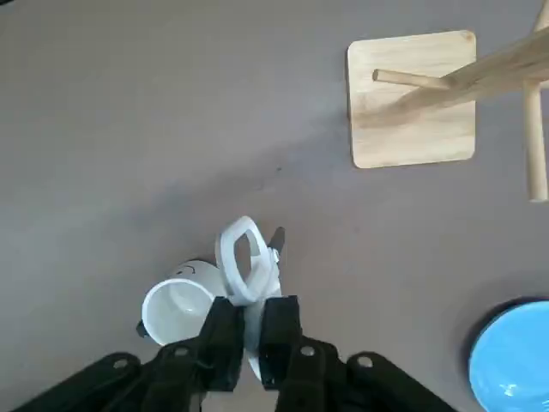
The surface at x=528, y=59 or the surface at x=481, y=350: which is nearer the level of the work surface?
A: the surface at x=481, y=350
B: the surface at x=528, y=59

A: the surface at x=481, y=350

